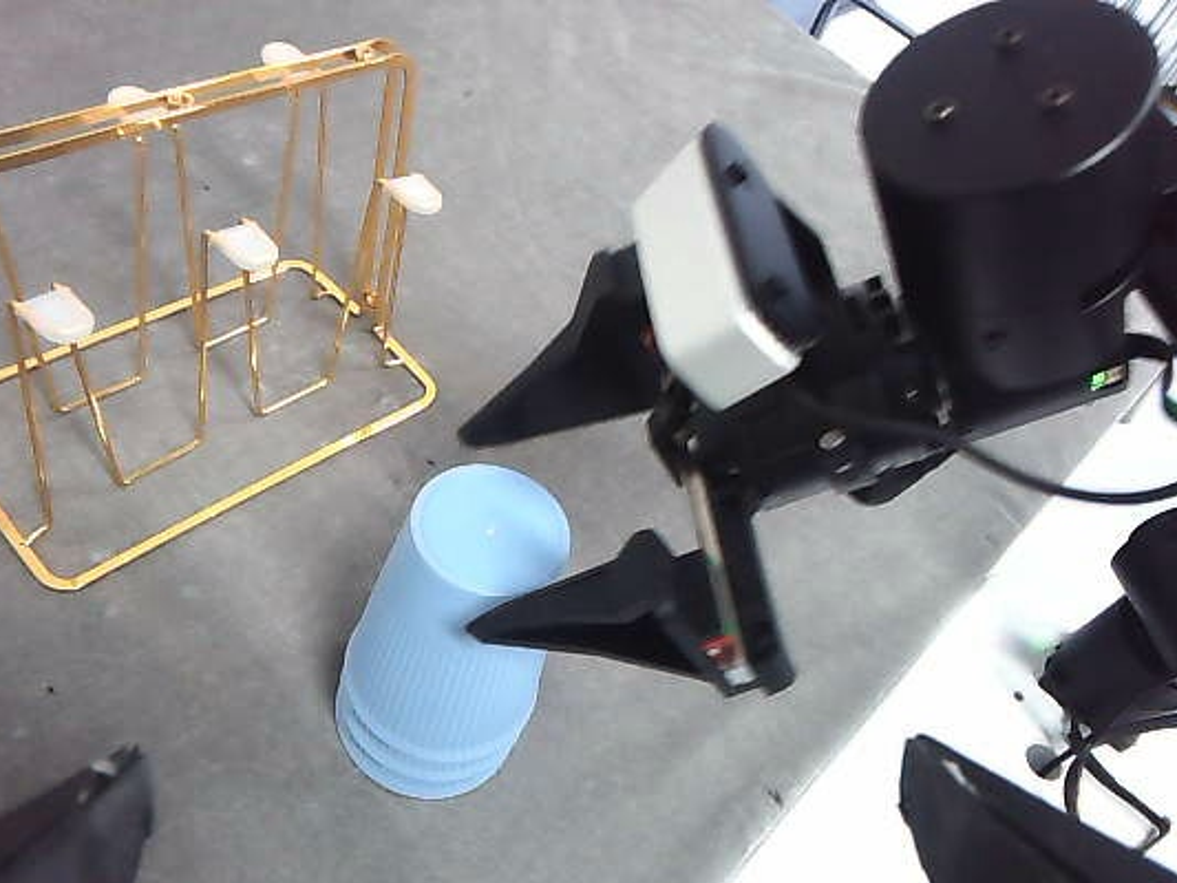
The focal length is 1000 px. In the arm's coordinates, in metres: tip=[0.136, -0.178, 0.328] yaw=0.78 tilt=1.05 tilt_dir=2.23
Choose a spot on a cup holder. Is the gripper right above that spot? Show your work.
Cup holder: at (54, 318)
Where the gripper would land: below the image
Gap right in the image ~ -0.141 m
Gap up in the image ~ 0.228 m
Image right, in the arm's axes = (cos(yaw), sin(yaw)) = (cos(0.78), sin(0.78)) = (0.711, 0.703)
Image up, in the arm's axes = (-sin(yaw), cos(yaw)) = (-0.703, 0.711)
Move = gap right * image right + gap up * image up = -0.141 * (0.711, 0.703) + 0.228 * (-0.703, 0.711) = (-0.261, 0.063) m
New position = tip + move = (0.136, -0.178) + (-0.261, 0.063) = (-0.125, -0.115) m
Length of the move = sqrt((-0.261)**2 + 0.063**2) = 0.268 m
Lined up (within 0.02 m)? 0.268 >= 0.02, so no
